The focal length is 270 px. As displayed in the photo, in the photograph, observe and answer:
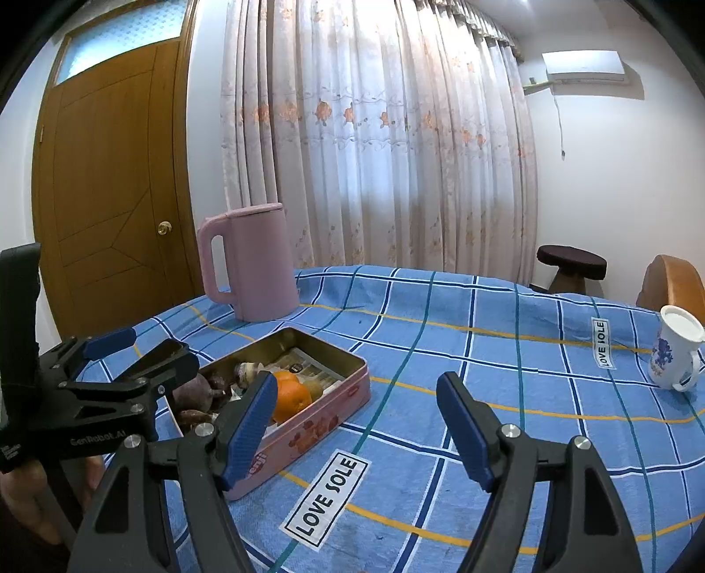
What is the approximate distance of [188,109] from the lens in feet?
2.508

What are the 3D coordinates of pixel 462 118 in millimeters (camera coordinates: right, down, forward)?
(678, -1172, 1320)

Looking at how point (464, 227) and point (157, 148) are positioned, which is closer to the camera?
point (157, 148)

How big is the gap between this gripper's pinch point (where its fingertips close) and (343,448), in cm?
13.9

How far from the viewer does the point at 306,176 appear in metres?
1.061

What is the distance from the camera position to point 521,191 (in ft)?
5.867

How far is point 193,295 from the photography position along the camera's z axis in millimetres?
1045

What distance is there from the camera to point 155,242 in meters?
0.870

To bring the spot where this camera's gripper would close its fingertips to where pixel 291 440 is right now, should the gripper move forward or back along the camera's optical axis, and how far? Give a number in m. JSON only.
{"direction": "forward", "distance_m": 0.080}

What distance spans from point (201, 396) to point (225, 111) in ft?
3.414

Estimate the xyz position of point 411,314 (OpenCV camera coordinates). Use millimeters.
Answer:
(95, 19, 455)

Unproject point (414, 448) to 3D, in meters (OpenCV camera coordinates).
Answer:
(0.055, 0.134, 0.219)

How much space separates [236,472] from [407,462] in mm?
185

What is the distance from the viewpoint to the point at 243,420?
8.0 cm

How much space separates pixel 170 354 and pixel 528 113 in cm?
282.1

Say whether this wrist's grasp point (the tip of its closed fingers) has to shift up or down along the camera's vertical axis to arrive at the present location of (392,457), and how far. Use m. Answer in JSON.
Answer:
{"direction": "down", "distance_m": 0.102}

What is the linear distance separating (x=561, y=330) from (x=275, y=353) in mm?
434

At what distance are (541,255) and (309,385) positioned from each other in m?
2.031

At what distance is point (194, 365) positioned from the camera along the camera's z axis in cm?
15.1

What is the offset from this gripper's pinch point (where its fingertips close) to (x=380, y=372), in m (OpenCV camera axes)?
(0.030, 0.050, 0.200)

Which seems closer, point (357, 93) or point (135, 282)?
point (135, 282)

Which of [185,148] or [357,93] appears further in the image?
[357,93]

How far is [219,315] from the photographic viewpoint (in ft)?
1.702

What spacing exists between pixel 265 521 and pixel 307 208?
1.116 metres

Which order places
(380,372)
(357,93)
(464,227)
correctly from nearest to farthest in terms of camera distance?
(380,372)
(357,93)
(464,227)

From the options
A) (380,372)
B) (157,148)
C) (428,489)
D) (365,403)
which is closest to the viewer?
(428,489)

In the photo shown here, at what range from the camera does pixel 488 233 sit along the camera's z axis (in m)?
1.725
